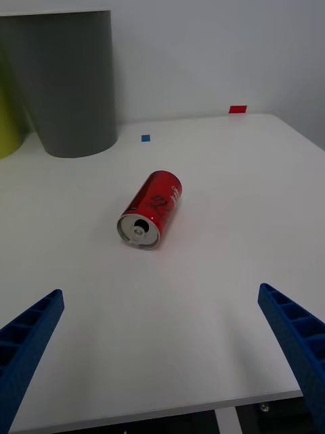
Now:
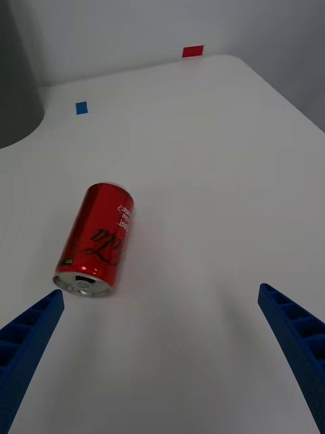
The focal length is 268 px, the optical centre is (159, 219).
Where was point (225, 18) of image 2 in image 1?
[266, 87]
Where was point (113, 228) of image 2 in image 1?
[167, 197]
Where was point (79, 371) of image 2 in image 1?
[127, 291]
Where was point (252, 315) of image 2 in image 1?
[271, 274]
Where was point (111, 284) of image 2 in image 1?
[160, 233]
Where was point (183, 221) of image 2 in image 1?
[220, 211]
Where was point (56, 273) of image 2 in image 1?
[122, 215]
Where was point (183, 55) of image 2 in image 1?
[230, 112]
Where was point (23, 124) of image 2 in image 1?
[102, 141]
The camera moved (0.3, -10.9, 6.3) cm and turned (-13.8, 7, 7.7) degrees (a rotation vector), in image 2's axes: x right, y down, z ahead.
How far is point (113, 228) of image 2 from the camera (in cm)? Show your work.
Same point in image 1: (167, 197)
Lens distortion: small
With the camera's turn undone = (167, 197) rotated by (13.8, -7, -7.7) degrees = (126, 131)
Shift in y = 131 − 228 = -97 px
Pixels from centre = 131 − 219 = -88 px
Depth = (focal length × move down − pixels from centre × move ahead) ÷ shift = (268 × (-10.9) − (-88) × 6.3) ÷ (-97) = (-2921.2 − (-554.4)) ÷ (-97) = -2366.8 ÷ (-97) = 24.4 cm
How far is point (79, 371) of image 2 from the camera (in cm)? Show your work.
Same point in image 1: (127, 291)
Lens distortion: too large to triangulate
Depth by eye ≈ 21.3 cm
